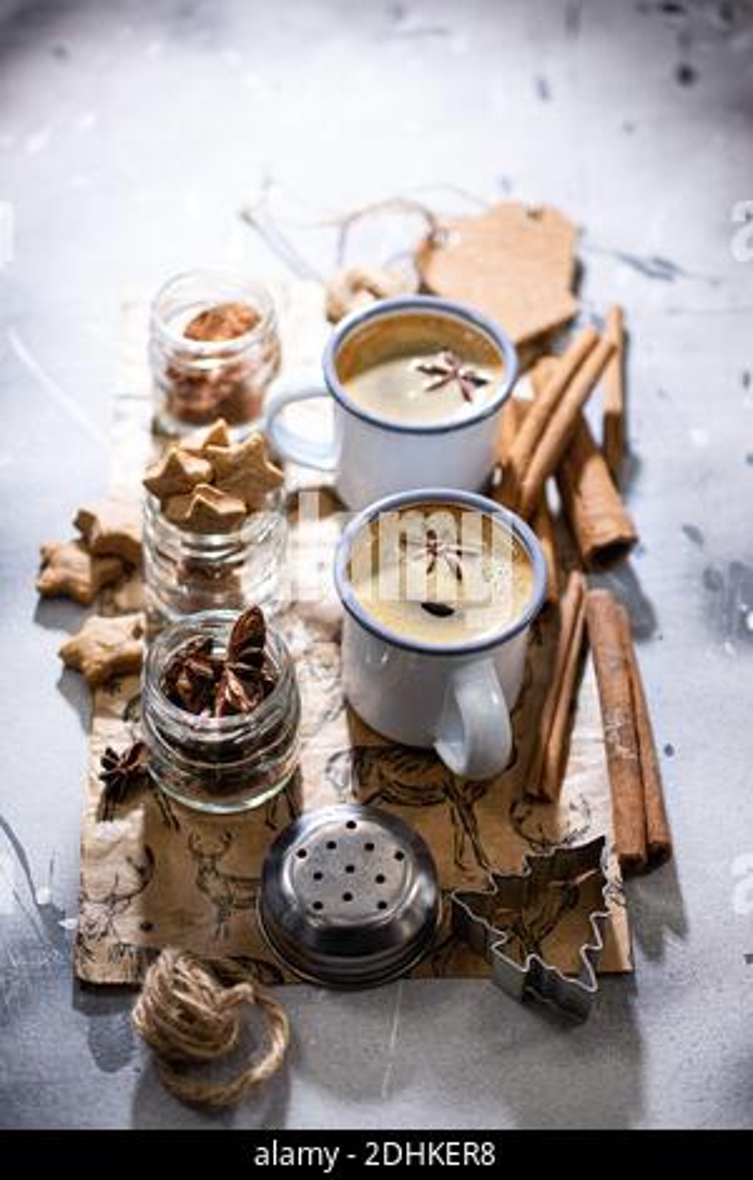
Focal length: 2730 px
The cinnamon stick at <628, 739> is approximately 2cm in width.
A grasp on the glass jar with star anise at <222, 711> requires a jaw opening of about 6cm.
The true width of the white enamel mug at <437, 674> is 7cm.
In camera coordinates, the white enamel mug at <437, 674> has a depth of 102cm.
